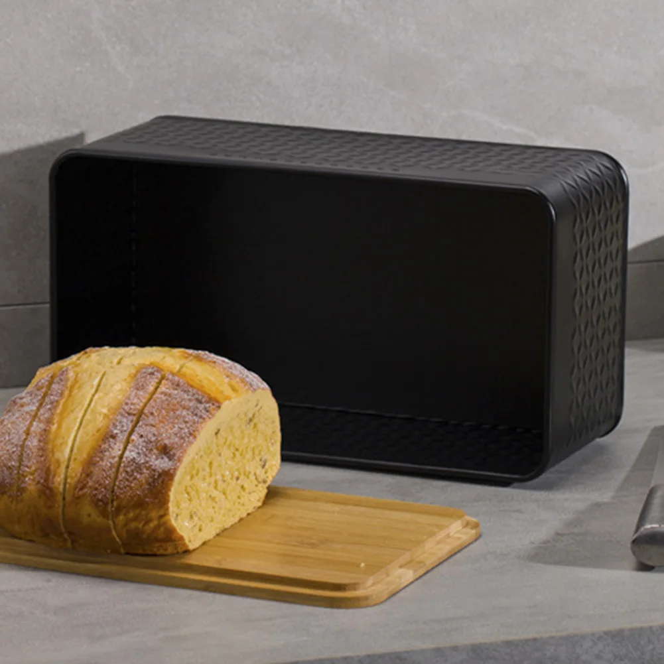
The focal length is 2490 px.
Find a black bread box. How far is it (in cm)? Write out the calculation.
Location: (361, 284)
Edges: (50, 216), (620, 340)
Span in pixels = sqrt((620 - 50)**2 + (340 - 216)**2) = 583 px
Real span ~ 36.0 cm
Distance from the camera = focal length * real span / span in pixels = 2490 * 36.0 / 583 = 153.8 cm
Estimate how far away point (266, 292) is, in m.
1.586
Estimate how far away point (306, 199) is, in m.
1.572
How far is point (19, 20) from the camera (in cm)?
154.7
